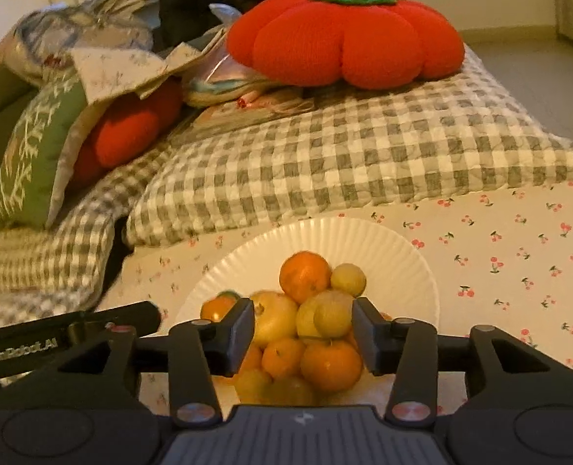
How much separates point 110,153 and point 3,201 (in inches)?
9.22

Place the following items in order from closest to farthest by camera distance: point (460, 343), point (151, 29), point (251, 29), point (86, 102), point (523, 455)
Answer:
1. point (523, 455)
2. point (460, 343)
3. point (251, 29)
4. point (86, 102)
5. point (151, 29)

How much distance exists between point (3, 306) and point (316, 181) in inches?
18.78

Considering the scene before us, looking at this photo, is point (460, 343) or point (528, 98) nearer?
point (460, 343)

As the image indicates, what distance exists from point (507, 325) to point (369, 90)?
0.36 m

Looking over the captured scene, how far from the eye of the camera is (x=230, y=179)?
43.0cm

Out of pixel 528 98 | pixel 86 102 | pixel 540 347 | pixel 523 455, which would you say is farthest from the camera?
pixel 528 98

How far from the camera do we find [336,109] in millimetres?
456

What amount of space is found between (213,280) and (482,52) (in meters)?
2.04

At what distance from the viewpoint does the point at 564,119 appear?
99.5cm

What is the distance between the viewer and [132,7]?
108.6 centimetres

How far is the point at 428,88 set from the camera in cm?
43.1

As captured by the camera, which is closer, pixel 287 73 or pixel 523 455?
pixel 523 455

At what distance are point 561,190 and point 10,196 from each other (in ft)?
2.59

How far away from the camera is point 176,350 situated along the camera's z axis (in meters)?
0.08

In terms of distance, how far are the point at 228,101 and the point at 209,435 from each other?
2.105 feet

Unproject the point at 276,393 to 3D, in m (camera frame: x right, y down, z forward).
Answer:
(-0.007, 0.099, 0.210)

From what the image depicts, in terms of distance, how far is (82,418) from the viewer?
5.0cm

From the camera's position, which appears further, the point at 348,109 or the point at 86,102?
the point at 86,102

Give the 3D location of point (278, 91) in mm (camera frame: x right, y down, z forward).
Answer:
(-14, -235, 578)

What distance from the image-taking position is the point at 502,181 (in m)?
0.33

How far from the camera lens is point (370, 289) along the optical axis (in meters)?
0.28

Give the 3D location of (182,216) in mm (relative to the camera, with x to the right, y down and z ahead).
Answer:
(-132, -20, 451)
